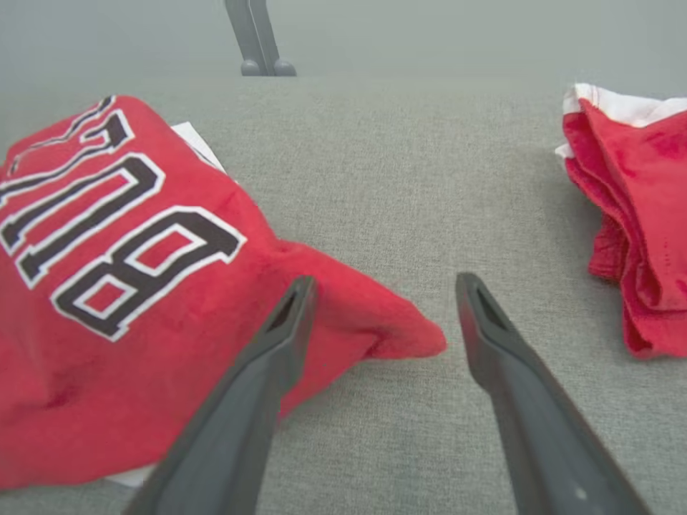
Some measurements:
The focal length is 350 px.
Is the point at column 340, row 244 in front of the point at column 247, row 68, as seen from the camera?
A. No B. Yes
B.
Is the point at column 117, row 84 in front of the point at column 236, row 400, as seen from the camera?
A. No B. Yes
A.
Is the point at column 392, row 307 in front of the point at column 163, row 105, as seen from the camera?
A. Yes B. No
A.
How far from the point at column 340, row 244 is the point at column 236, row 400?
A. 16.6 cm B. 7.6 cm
A.
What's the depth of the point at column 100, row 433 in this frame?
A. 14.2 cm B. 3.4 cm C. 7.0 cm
A.
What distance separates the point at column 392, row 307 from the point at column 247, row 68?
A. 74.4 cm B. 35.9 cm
A.
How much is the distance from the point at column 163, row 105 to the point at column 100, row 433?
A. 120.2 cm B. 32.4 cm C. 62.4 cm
B.
